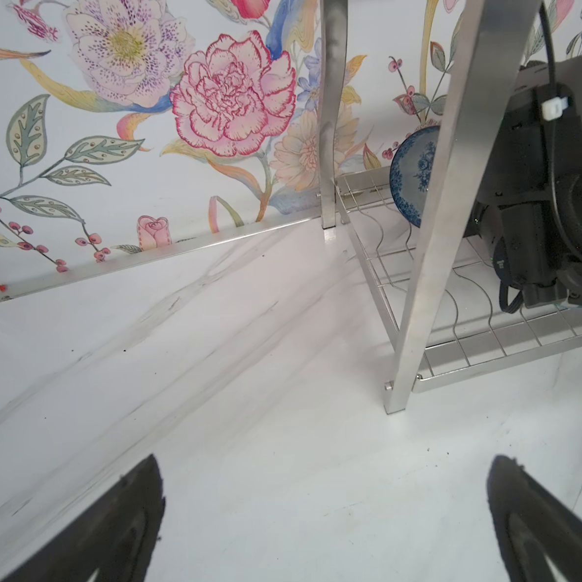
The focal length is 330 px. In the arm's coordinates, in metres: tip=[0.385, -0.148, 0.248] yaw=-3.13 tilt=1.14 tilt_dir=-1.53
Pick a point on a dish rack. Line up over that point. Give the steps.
Dish rack: pixel (427, 270)
Spot straight below the gripper: (339, 539)
Offset right in the picture ≈ 0.054 m
Offset up in the picture ≈ 0.098 m
Picture right, in the arm's axes = (cos(yaw), sin(yaw)) = (cos(-3.13), sin(-3.13)) = (-1.000, -0.012)
Picture up, in the arm's axes = (-sin(yaw), cos(yaw)) = (0.012, -1.000)
Move = offset right × picture right + offset up × picture up = 0.054 × (-1.000, -0.012) + 0.098 × (0.012, -1.000) = (-0.053, -0.099) m
Target = tip + move = (0.385, -0.148) + (-0.053, -0.099) = (0.332, -0.247) m
Distance to move = √((-0.053)² + (-0.099)²) = 0.112 m
Lined up before moving (within 0.02 m)? 0.112 ≥ 0.02, so no
